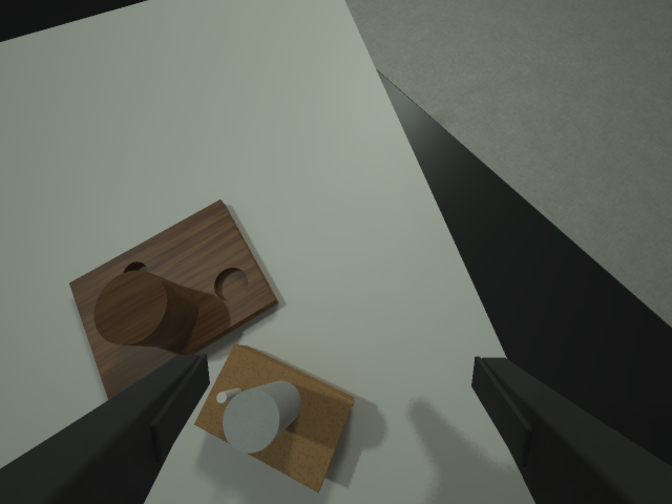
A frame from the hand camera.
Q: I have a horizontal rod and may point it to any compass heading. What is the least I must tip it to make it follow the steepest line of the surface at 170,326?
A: Approx. 90°
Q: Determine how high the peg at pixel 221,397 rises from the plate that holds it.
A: Approx. 2.2 centimeters
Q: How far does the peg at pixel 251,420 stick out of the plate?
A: Approx. 5.2 centimeters
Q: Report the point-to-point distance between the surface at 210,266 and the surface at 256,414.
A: Approx. 11.9 centimeters
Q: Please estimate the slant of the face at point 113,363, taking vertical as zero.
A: Approx. 90°
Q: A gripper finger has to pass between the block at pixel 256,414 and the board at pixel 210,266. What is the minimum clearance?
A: Approx. 1.3 centimeters
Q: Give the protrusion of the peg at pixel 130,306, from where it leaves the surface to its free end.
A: Approx. 3.7 centimeters
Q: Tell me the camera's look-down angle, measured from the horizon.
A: Approx. 72°
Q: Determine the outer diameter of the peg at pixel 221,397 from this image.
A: Approx. 0.5 centimeters
